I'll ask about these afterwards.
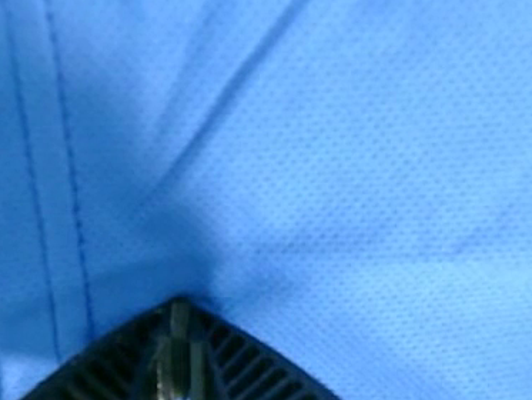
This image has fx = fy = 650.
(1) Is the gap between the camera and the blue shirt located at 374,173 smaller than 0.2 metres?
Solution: Yep.
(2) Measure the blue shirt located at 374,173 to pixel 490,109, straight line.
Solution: 0.026 metres.
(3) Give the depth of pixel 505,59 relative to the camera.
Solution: 0.132 metres.
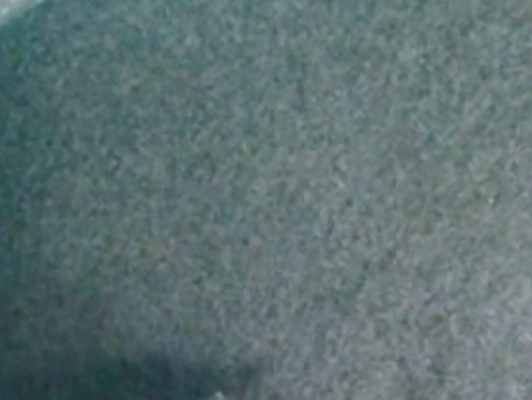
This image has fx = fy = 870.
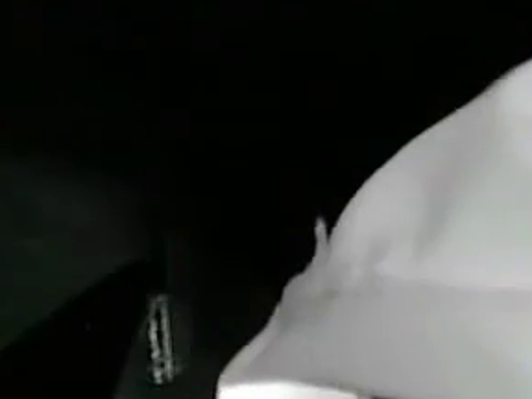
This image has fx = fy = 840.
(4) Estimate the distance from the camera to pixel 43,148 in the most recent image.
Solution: 0.143 metres.
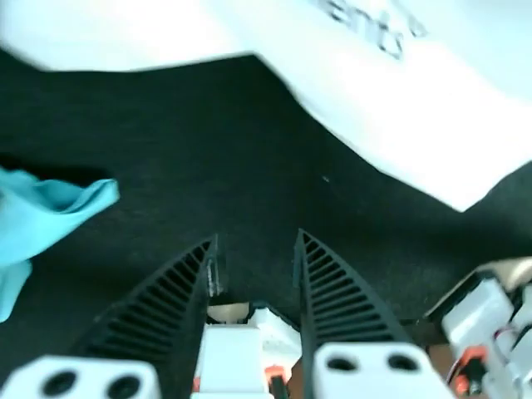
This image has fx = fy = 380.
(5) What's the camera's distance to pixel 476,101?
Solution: 0.183 metres.
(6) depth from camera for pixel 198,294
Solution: 0.108 metres.
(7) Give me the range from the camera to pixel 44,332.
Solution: 0.257 metres.
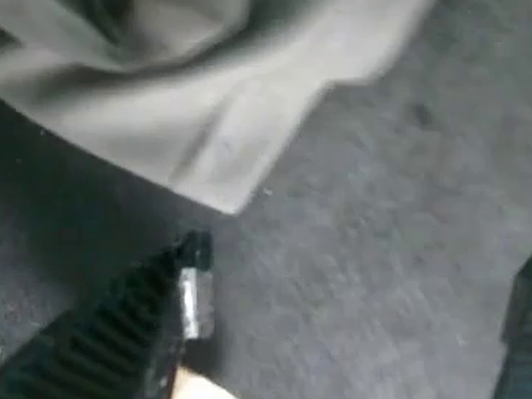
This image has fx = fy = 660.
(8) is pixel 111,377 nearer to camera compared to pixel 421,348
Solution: Yep.
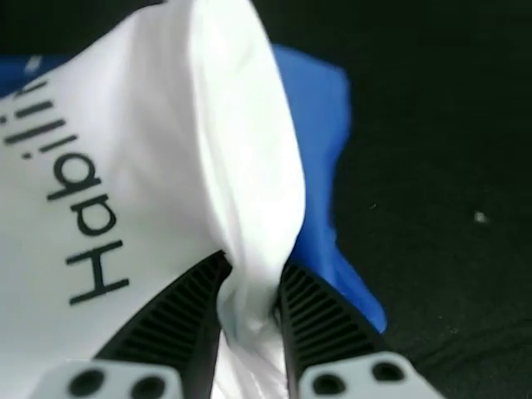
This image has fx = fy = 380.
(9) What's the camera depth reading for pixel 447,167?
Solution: 0.226 metres.
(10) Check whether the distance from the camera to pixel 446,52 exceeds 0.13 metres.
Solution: Yep.
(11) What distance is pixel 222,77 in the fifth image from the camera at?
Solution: 0.143 metres.
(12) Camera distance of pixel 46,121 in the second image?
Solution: 0.162 metres.
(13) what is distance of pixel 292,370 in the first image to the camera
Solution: 0.105 metres.
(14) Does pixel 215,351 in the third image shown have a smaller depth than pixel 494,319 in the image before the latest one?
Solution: Yep.
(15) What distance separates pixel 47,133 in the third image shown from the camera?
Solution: 0.142 metres.
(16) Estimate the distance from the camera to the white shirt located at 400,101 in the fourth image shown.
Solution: 0.183 metres.
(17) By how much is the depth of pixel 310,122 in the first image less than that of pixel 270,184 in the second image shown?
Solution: 0.025 metres.
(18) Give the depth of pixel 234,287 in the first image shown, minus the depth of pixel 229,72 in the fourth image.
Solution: -0.040 metres.
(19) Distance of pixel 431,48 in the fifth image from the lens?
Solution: 0.156 metres.
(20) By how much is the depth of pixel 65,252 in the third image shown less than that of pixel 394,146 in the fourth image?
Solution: 0.044 metres.
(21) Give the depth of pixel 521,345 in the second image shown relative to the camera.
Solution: 0.144 metres.
